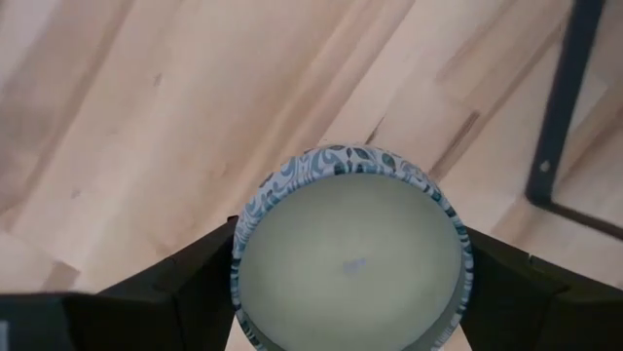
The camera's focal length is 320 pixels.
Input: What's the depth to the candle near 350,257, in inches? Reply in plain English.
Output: Roughly 3.4 inches from the viewpoint.
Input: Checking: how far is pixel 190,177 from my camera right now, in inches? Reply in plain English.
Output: 6.7 inches.
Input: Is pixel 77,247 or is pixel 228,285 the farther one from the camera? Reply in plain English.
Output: The farther one is pixel 77,247.
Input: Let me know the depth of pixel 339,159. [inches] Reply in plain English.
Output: That's 2.9 inches.
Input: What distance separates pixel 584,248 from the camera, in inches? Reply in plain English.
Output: Somewhere near 7.5 inches.
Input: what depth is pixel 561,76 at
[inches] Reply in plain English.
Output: Roughly 6.5 inches from the viewpoint.
